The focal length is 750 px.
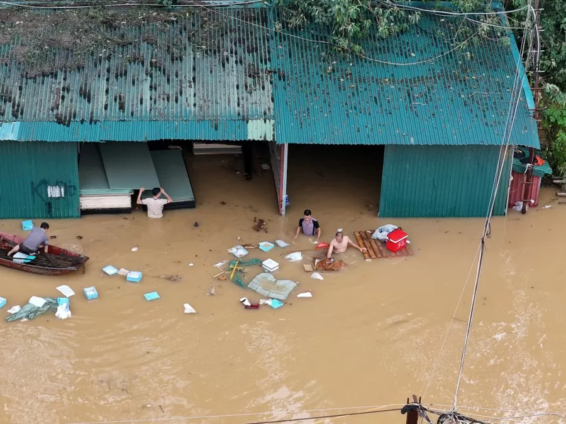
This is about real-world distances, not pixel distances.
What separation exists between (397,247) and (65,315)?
20.4 ft

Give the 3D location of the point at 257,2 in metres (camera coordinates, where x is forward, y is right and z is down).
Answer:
(15.91, -0.54, -4.42)

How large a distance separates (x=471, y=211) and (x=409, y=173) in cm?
162

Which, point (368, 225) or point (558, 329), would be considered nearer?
point (558, 329)

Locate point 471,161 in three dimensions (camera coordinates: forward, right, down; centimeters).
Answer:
(1504, 373, -100)

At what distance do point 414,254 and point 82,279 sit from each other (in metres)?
6.19

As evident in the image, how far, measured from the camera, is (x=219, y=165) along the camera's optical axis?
57.6ft

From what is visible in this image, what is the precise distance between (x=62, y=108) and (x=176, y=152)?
3.52 m

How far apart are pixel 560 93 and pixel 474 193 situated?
8.84ft

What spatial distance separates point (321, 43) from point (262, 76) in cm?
150

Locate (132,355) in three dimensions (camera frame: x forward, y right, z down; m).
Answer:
(11.57, -2.32, 2.22)

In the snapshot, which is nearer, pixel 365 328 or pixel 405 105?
pixel 365 328

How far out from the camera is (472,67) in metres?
15.3

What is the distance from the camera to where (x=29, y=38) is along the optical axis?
1512 cm

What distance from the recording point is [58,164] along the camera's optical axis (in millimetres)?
14603

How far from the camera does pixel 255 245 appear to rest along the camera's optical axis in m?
14.5

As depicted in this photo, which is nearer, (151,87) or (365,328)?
(365,328)

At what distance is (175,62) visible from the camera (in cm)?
1508

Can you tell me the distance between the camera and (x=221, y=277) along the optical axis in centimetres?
1350

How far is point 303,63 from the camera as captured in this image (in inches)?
598

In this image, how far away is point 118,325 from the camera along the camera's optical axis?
1221cm
